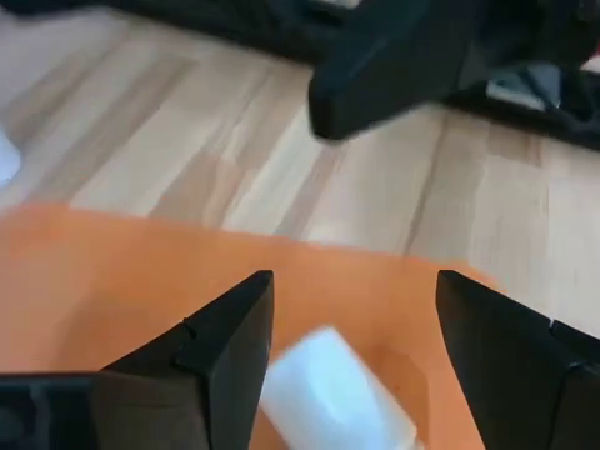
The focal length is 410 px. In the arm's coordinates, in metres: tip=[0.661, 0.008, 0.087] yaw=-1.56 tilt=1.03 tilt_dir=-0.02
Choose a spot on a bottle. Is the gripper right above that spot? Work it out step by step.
Bottle: at (331, 403)
Spot straight below the gripper: (346, 358)
Error right in the picture ≈ -0.005 m
Error up in the picture ≈ -0.016 m
Picture right, in the arm's axes = (cos(yaw), sin(yaw)) = (cos(-1.56), sin(-1.56)) = (0.011, -1.000)
Picture up, in the arm's axes = (-sin(yaw), cos(yaw)) = (1.000, 0.011)
Move = error right · picture right + error up · picture up = -0.005 · (0.011, -1.000) + (-0.016) · (1.000, 0.011) = (-0.016, 0.005) m
Target = tip + move = (0.661, 0.008) + (-0.016, 0.005) = (0.645, 0.013) m
Distance to move = √((-0.016)² + 0.005²) = 0.017 m
Lined up (within 0.02 m)? 0.017 < 0.02, so yes
